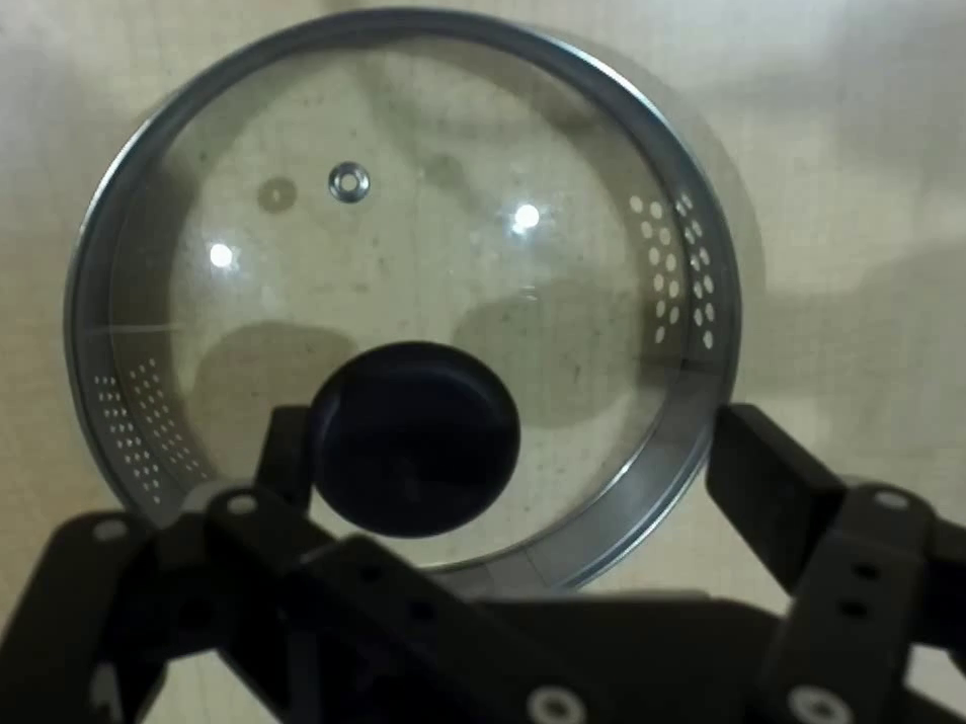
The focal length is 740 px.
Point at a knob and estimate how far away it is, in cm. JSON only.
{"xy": [416, 441], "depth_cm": 17.9}
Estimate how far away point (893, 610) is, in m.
0.086
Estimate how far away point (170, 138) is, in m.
0.230
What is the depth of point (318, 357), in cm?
26.0
